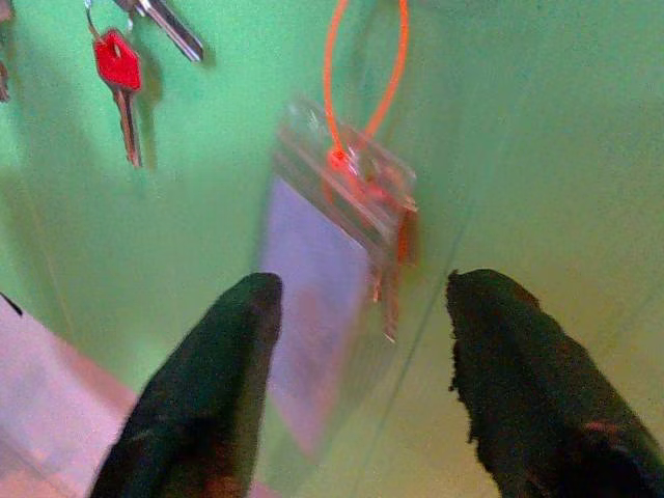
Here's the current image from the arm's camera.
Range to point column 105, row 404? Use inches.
13.9 inches.

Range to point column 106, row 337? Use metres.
0.284 metres.

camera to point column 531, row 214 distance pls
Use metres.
0.110 metres.

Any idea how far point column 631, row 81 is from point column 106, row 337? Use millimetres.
308 millimetres.

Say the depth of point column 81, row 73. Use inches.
6.7 inches.

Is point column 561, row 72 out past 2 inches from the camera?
Yes.

